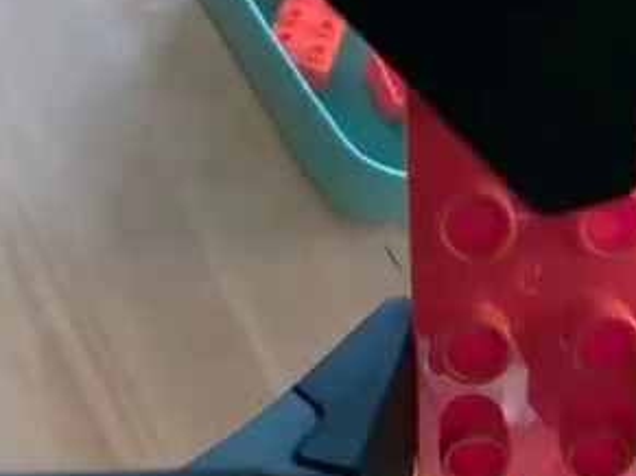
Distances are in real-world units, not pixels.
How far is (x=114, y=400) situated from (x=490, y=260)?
23.8 centimetres

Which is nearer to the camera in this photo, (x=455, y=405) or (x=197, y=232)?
(x=455, y=405)

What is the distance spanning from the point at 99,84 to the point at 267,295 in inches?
4.90

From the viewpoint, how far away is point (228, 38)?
35.1 cm

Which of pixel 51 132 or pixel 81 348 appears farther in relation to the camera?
pixel 51 132

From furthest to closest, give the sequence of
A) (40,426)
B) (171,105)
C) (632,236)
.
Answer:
(171,105), (40,426), (632,236)

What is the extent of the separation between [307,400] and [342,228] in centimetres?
26.4

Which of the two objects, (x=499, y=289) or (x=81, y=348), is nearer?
(x=499, y=289)

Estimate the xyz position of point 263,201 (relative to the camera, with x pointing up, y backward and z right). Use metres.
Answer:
(0.017, -0.335, -0.023)

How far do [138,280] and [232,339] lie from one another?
4.6 centimetres

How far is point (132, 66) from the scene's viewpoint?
13.70 inches

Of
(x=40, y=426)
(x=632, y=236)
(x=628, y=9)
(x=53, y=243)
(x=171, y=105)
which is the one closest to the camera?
(x=628, y=9)

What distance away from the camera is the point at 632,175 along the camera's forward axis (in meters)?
0.072

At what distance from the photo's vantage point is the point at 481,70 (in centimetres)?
6.4

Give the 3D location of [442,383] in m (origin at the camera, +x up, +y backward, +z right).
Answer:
(-0.018, -0.090, 0.016)

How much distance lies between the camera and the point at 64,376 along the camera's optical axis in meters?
0.294

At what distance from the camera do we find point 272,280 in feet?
1.056

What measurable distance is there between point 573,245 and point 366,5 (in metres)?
0.040

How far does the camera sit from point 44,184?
1.050 feet

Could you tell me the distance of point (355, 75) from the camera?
14.14 inches

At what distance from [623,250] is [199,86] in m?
0.294

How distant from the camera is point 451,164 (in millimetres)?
81

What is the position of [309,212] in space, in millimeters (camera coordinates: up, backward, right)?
(12, -337, -3)
